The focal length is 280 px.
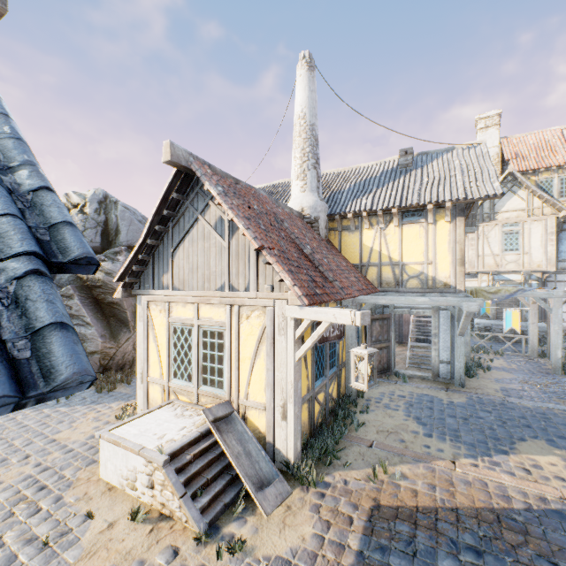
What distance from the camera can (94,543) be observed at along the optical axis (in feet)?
11.7

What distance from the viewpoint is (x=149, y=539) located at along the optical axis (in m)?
3.63

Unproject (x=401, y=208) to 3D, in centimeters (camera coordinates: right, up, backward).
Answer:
(402, 254, -962)

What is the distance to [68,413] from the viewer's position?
23.5 ft

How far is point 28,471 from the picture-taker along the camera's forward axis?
4938 millimetres

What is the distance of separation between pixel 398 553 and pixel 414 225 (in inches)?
348

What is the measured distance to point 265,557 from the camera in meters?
3.39

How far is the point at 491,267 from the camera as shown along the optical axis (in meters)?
17.4

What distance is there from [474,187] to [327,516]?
9672 millimetres

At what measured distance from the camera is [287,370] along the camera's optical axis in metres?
4.94

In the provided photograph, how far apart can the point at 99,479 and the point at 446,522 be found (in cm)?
539

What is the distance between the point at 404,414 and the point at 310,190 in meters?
7.83

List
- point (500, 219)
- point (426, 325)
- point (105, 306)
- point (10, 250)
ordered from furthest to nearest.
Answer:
point (500, 219) → point (426, 325) → point (105, 306) → point (10, 250)

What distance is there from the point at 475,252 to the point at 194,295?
1848cm

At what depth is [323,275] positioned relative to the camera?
6.89m

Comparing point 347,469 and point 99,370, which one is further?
point 99,370

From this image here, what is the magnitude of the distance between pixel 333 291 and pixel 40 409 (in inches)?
322

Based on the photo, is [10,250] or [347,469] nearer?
[10,250]

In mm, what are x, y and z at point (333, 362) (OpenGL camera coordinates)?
(1283, -1997, -7141)

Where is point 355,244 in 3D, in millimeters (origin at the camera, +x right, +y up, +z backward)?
(2744, 1465, -10773)

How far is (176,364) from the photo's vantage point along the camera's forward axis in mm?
6242

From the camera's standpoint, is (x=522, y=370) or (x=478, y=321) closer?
(x=522, y=370)

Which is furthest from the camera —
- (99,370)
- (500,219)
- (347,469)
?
(500,219)
